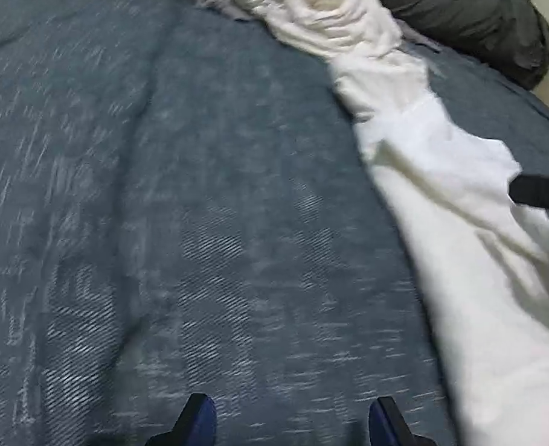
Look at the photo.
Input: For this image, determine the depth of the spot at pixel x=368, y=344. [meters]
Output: 0.163
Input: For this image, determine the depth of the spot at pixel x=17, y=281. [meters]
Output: 0.120
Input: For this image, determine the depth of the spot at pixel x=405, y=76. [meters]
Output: 0.316
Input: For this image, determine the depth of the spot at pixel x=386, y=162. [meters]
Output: 0.247
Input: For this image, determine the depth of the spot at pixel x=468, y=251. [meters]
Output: 0.214
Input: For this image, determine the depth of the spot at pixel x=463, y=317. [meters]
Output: 0.174
